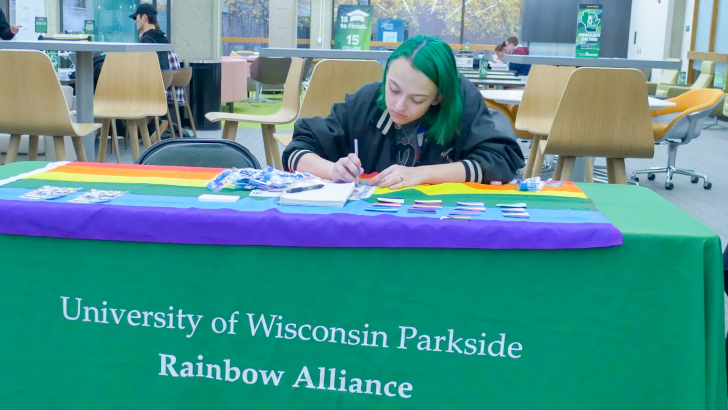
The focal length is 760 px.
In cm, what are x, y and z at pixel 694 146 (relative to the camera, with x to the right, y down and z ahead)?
(364, -64, 843)

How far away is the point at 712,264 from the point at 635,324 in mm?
171

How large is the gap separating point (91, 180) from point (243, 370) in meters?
0.58

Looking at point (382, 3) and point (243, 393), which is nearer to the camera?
point (243, 393)

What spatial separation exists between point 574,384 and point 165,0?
9.16 m

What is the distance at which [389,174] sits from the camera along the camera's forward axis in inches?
68.3

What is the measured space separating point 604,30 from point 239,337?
12192 millimetres

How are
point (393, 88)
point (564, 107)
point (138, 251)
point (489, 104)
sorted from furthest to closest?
point (489, 104)
point (564, 107)
point (393, 88)
point (138, 251)

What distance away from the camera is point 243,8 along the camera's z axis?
16.1 m

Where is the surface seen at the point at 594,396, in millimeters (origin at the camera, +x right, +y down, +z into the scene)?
(418, 346, 1385)

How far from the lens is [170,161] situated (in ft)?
7.12

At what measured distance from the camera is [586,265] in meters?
1.36

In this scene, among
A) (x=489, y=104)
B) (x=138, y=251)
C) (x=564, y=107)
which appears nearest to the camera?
(x=138, y=251)

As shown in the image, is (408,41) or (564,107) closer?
(408,41)

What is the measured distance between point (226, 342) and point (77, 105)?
132 inches

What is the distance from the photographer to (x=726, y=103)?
955 centimetres

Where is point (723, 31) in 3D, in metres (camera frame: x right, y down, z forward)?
(5.25, -2.53, 11.16)

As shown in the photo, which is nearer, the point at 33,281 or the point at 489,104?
the point at 33,281

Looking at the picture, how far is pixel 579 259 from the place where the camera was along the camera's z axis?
1355 millimetres

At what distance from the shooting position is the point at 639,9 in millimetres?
15633

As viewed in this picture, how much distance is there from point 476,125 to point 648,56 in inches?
558

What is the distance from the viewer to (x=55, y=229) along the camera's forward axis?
1411 mm

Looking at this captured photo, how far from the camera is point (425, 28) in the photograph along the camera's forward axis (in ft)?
55.5
